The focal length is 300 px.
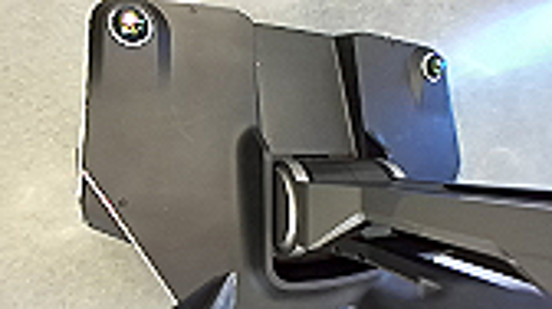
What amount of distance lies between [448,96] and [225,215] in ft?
1.66

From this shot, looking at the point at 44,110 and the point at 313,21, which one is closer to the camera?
the point at 44,110

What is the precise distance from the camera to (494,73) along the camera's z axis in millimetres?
1117

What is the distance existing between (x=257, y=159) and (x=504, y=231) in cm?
28.4

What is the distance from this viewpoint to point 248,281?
0.40 metres

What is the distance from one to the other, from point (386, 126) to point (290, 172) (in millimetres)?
256

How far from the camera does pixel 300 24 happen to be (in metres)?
0.82

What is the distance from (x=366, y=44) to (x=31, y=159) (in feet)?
2.31

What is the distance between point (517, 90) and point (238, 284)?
4.362 ft

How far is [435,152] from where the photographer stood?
57.2 cm

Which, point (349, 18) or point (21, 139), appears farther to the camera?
point (349, 18)

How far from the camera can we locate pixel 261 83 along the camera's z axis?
0.50 meters

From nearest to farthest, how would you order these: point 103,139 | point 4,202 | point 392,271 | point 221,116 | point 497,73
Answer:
point 392,271 → point 103,139 → point 221,116 → point 4,202 → point 497,73

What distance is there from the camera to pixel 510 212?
7.10 inches

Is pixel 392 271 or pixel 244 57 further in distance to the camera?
pixel 244 57

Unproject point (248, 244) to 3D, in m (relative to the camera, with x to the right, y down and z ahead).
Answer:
(-0.037, 0.122, 0.402)

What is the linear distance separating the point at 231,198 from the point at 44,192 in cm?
47.2

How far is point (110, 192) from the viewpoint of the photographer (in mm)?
366

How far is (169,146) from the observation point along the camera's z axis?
39.7cm

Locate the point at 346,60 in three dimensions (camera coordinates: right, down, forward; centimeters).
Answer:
(13.1, -17.5, 55.4)

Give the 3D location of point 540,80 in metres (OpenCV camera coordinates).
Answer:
(1.087, -0.305, 1.222)

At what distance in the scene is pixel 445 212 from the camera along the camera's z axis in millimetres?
222

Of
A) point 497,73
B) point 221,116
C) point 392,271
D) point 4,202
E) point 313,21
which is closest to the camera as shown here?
point 392,271
